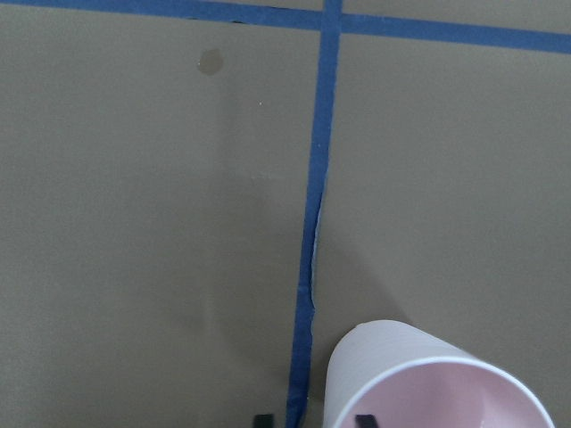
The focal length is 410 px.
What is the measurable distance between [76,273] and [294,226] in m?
0.115

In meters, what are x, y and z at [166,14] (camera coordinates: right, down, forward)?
(-0.060, -0.102, 0.209)

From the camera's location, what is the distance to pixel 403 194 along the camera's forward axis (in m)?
0.213

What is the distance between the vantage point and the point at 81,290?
213 millimetres

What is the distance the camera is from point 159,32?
0.687 feet

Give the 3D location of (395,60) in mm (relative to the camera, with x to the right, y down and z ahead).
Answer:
(56, -79, 211)

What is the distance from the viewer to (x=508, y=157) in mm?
213

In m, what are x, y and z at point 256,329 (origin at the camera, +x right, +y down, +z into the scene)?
(-0.015, 0.058, 0.214)

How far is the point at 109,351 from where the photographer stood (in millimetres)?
214

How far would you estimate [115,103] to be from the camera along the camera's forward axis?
8.28 inches

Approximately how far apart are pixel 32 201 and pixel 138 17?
10.8cm

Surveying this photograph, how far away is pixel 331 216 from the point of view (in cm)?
21.3

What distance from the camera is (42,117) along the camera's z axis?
210 mm

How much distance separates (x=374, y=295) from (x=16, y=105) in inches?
8.14

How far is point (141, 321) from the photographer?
0.213m

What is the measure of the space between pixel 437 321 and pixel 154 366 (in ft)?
0.485

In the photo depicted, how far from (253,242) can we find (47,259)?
10.6cm

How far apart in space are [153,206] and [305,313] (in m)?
0.095
